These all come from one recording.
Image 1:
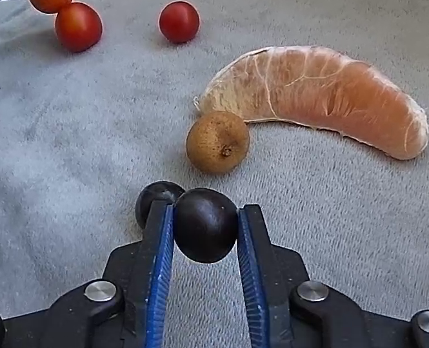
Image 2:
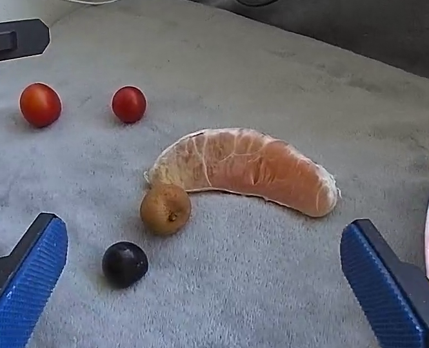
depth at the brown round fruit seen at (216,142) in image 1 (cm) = 16.6
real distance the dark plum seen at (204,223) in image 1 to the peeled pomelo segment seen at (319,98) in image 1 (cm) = 9.0
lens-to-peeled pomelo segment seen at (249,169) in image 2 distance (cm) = 22.7
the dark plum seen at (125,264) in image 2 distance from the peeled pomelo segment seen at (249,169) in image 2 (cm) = 8.7
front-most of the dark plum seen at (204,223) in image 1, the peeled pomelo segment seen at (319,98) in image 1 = dark plum
